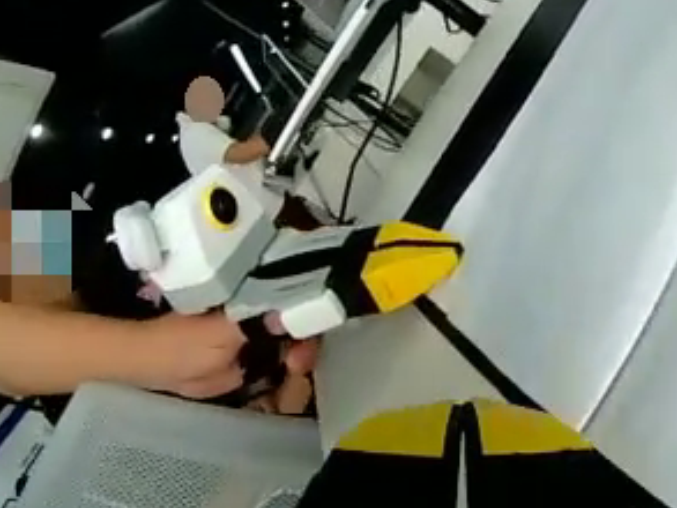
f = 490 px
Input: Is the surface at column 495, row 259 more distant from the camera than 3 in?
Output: Yes
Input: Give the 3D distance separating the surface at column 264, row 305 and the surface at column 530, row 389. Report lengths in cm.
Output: Around 16.7 cm.
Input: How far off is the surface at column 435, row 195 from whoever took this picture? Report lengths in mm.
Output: About 345 mm.
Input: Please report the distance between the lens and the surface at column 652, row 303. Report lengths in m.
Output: 0.101 m or so.
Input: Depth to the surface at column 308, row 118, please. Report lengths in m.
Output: That's 0.511 m.
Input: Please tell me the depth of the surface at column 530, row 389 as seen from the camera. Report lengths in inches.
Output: About 5.2 in from the camera.
